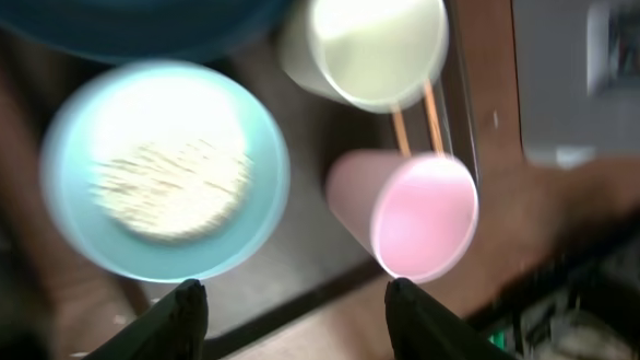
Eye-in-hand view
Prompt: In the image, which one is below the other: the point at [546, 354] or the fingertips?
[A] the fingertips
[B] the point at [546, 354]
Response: B

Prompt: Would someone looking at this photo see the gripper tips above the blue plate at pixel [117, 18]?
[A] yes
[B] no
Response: B

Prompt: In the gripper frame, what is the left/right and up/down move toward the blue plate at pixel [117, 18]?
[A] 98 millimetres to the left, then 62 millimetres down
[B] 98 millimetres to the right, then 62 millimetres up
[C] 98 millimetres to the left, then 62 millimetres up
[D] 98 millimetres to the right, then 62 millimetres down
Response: C

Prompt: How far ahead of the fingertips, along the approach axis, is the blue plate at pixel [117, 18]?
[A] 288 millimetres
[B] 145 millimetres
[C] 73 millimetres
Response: B

